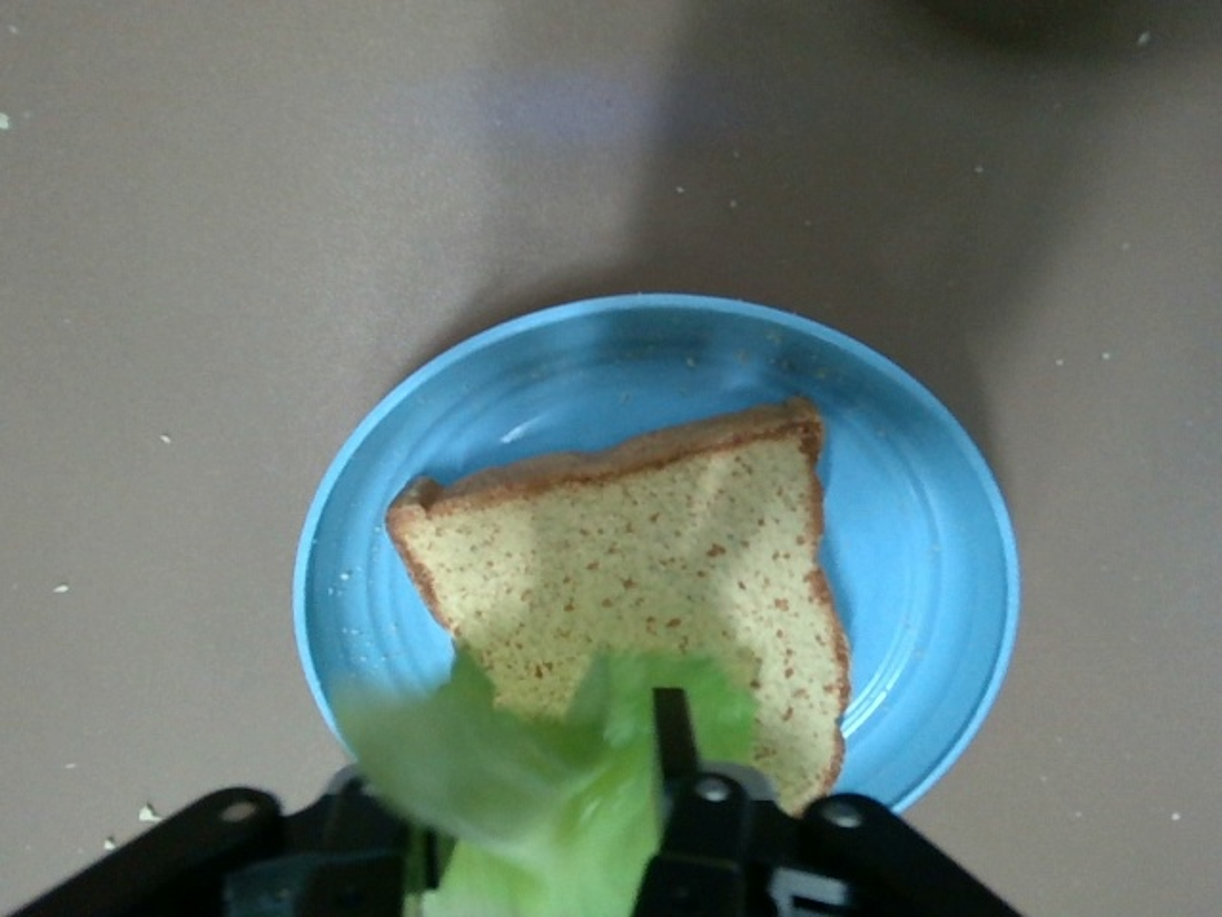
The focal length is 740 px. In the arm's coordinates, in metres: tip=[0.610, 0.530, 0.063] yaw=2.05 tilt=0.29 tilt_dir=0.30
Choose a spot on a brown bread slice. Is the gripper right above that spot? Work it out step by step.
Brown bread slice: pixel (650, 583)
Going straight down, the gripper lands at: (566, 730)
Offset right in the image ≈ 0.018 m
Offset up in the image ≈ 0.013 m
Image right, in the arm's axes = (cos(yaw), sin(yaw)) = (cos(2.05), sin(2.05)) = (-0.461, 0.887)
Image up, in the arm's axes = (-sin(yaw), cos(yaw)) = (-0.887, -0.461)
Move = offset right × image right + offset up × image up = 0.018 × (-0.461, 0.887) + 0.013 × (-0.887, -0.461) = (-0.020, 0.010) m
Goal = tip + move = (0.610, 0.530) + (-0.020, 0.010) = (0.590, 0.540) m
Length of the move = √((-0.020)² + 0.010²) = 0.022 m
Lined up (within 0.02 m)? 0.022 ≥ 0.02, so no
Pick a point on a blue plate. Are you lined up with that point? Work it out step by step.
Blue plate: pixel (917, 497)
Going straight down, the gripper lands at: (566, 730)
Offset right in the image ≈ 0.091 m
Offset up in the image ≈ 0.030 m
Image right, in the arm's axes = (cos(yaw), sin(yaw)) = (cos(2.05), sin(2.05)) = (-0.461, 0.887)
Image up, in the arm's axes = (-sin(yaw), cos(yaw)) = (-0.887, -0.461)
Move = offset right × image right + offset up × image up = 0.091 × (-0.461, 0.887) + 0.030 × (-0.887, -0.461) = (-0.069, 0.067) m
Goal = tip + move = (0.610, 0.530) + (-0.069, 0.067) = (0.541, 0.597) m
Length of the move = √((-0.069)² + 0.067²) = 0.096 m
Lined up (within 0.02 m)? 0.096 ≥ 0.02, so no
